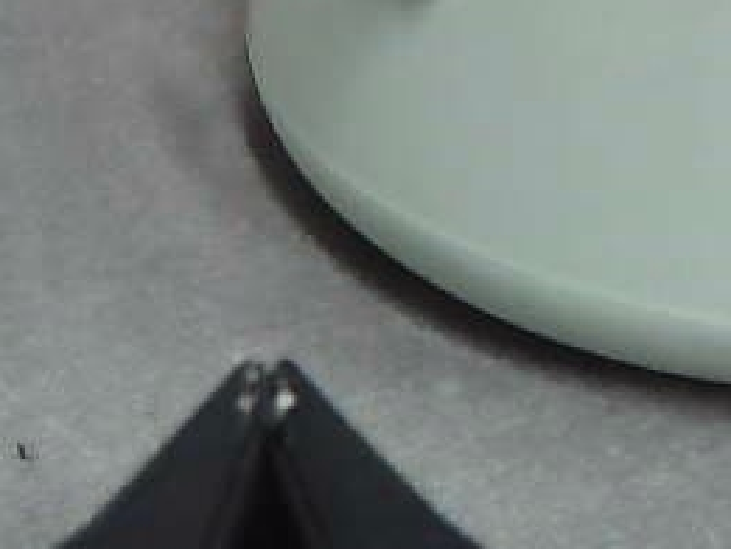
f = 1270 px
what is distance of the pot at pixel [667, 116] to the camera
about 23.4 cm
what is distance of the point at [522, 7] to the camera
about 23.5 cm
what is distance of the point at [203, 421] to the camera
about 11.6 cm
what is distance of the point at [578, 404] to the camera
about 29.4 cm
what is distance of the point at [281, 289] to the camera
about 31.9 cm
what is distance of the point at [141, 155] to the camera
about 36.1 cm
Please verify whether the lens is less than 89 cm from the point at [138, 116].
yep
